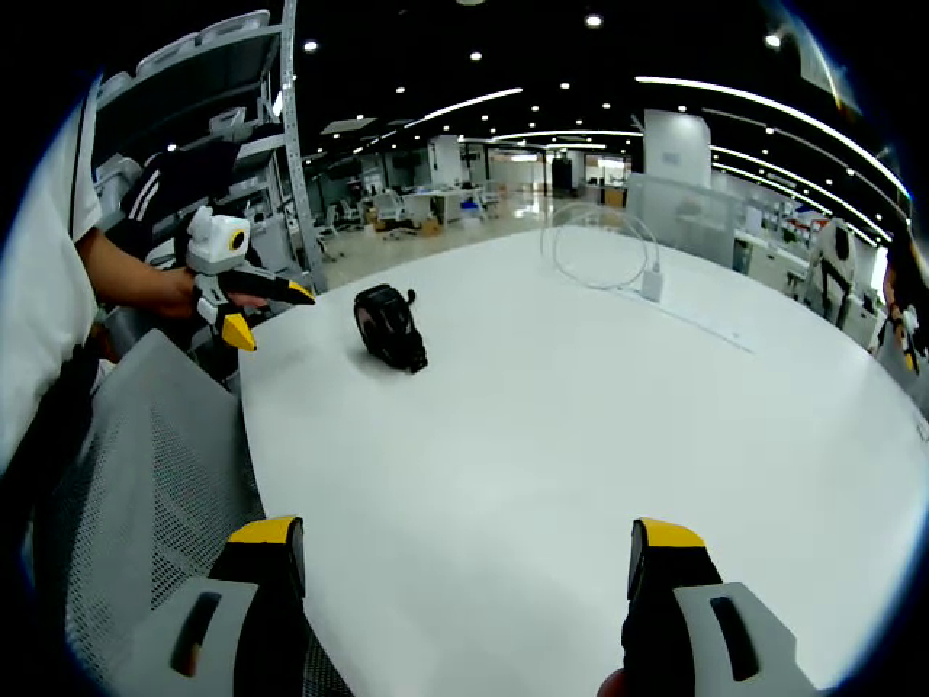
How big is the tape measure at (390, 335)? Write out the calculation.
Actual size ≈ 9.5 cm
Opposite edges: (380, 285), (397, 368)
Size in the image = √((397 − 380)² + (368 − 285)²) = 85 px
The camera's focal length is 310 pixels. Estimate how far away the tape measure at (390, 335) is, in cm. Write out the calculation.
Depth = focal length × actual size / size in the image = 310 × 9.5 / 85 = 34.6 cm
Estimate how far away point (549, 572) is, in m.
0.155
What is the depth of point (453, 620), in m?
0.134
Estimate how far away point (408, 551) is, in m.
0.174
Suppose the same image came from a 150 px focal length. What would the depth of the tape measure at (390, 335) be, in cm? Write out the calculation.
Depth = focal length × actual size / size in the image = 150 × 9.5 / 85 = 16.8 cm
